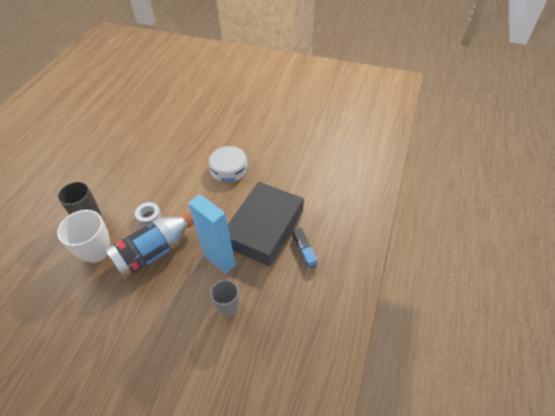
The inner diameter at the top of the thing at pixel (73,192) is 0.06 m.
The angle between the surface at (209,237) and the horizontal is 90°.
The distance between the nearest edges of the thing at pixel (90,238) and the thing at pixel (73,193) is 0.03 m.
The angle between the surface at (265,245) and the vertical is 89°.
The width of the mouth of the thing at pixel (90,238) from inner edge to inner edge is 0.07 m.
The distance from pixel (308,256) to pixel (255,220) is 0.12 m.
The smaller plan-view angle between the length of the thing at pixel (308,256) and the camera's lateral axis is 70°.
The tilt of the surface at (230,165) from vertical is 88°.
